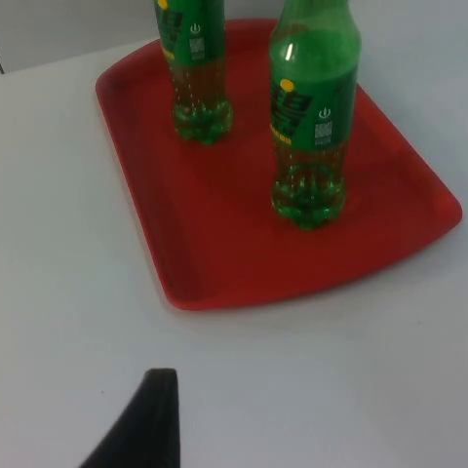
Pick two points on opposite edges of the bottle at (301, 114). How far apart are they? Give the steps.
Real span ≈ 5.7 cm
Edge pixels: (271, 114), (352, 114)
Span in pixels = 352 − 271 = 81 px
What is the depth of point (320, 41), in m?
0.383
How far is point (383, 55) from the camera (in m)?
0.666
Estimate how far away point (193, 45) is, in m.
0.505
